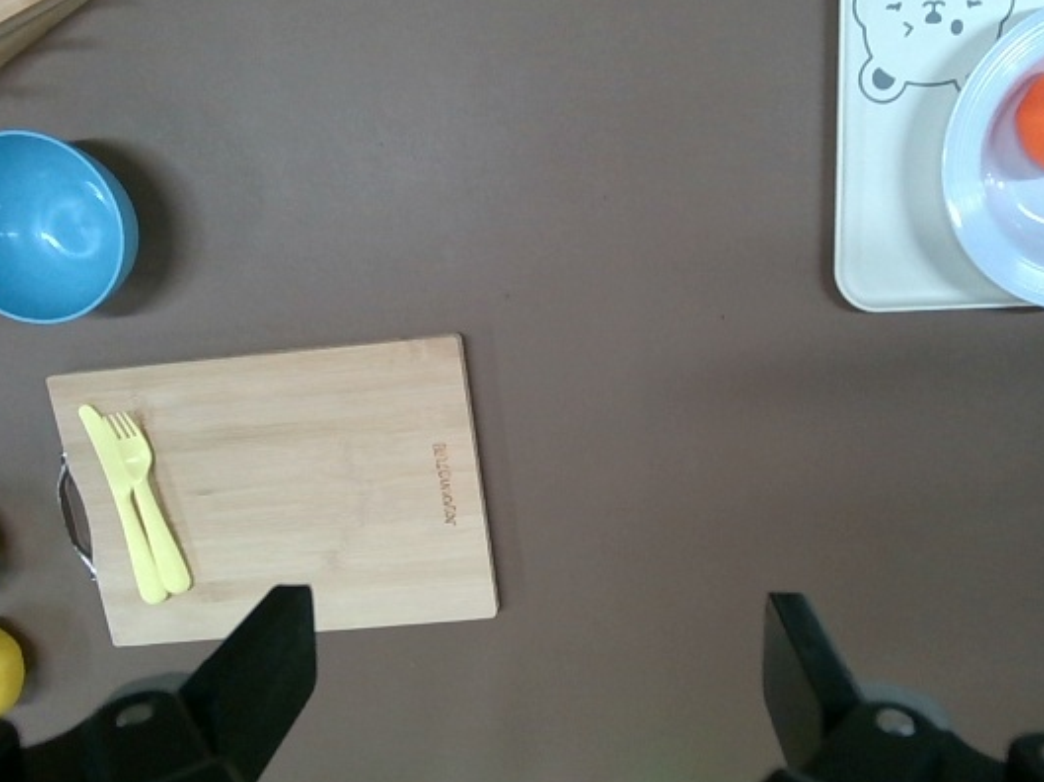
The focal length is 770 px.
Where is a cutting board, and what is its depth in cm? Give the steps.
Pixel: (287, 476)
Edge pixels: (80, 516), (481, 475)
Size in pixels = √((481 - 80)² + (516 - 475)²) = 403 px
Actual size ≈ 33.3 cm
Depth = focal length × actual size / size in pixels = 770 × 33.3 / 403 = 63.6 cm
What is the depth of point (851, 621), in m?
0.64
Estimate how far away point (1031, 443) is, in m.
0.61
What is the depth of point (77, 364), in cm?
60.6
